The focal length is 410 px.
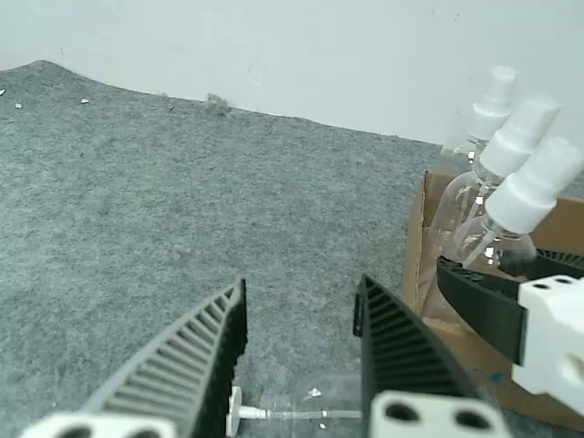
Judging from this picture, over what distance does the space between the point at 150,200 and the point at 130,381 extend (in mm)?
295

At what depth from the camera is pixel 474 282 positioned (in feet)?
0.592

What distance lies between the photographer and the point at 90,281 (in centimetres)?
28.3

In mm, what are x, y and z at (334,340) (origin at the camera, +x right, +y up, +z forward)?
(28, -76, 262)

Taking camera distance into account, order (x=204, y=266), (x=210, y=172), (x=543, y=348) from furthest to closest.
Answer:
(x=210, y=172) → (x=204, y=266) → (x=543, y=348)

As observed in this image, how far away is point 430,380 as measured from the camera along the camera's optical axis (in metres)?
0.079

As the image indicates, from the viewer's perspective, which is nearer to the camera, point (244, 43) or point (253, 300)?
point (253, 300)

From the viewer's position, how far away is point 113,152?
0.411 meters

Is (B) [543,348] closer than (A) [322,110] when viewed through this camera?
Yes

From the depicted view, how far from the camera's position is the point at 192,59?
1.571 ft

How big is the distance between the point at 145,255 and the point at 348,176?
0.207 meters

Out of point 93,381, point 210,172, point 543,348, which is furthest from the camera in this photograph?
point 210,172

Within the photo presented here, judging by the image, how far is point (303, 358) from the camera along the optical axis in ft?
0.820

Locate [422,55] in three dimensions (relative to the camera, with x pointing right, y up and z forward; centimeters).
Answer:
(13.3, 16.8, 41.8)

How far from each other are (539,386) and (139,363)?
130 millimetres

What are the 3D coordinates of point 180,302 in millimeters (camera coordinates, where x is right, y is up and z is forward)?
(-74, -54, 274)

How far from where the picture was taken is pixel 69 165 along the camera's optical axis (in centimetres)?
39.0

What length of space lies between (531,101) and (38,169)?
1.295 ft

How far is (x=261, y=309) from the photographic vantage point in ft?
0.904

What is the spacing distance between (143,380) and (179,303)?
0.645ft

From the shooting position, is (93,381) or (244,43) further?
(244,43)

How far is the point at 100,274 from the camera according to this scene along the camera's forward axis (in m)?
0.289

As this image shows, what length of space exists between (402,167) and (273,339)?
251mm
